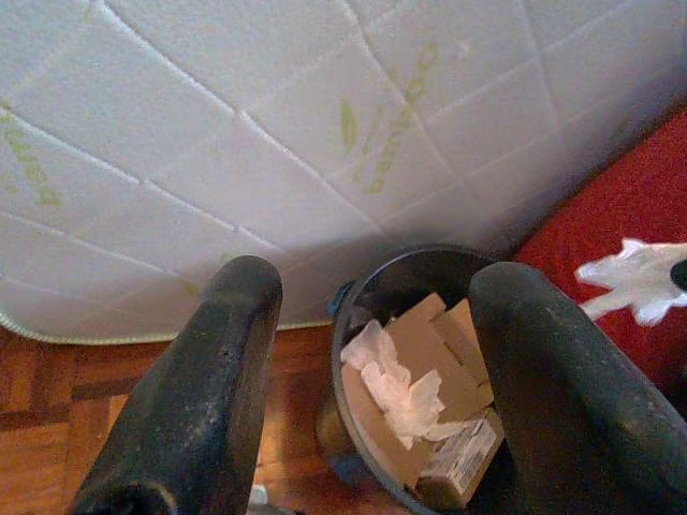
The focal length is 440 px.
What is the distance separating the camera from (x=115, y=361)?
0.605 metres

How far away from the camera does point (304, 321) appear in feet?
2.260

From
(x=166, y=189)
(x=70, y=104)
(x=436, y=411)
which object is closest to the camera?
(x=70, y=104)

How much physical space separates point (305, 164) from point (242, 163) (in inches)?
2.15

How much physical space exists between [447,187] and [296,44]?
0.231m

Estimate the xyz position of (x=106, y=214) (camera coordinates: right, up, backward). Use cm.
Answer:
(-21.3, 4.4, -39.1)

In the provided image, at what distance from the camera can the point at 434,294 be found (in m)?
0.551

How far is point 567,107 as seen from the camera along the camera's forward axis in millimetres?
388

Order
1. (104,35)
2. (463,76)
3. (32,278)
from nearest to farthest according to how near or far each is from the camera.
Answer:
(104,35) → (463,76) → (32,278)

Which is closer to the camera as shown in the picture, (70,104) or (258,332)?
(258,332)

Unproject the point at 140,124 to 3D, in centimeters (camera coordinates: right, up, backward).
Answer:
(-14.7, 10.0, -31.3)

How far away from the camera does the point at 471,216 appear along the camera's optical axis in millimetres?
518

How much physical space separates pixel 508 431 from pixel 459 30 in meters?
0.290

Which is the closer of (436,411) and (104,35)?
(104,35)

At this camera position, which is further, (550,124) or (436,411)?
(436,411)

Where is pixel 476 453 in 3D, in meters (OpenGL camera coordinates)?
(0.156, -0.225, -0.516)

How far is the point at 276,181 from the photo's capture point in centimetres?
39.7

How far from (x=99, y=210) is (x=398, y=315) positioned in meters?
0.368

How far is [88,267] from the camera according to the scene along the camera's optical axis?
1.506ft

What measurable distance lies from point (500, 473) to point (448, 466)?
0.191 ft

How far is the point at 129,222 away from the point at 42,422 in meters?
0.333

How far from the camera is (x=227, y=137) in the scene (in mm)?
340

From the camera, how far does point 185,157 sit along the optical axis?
13.75 inches
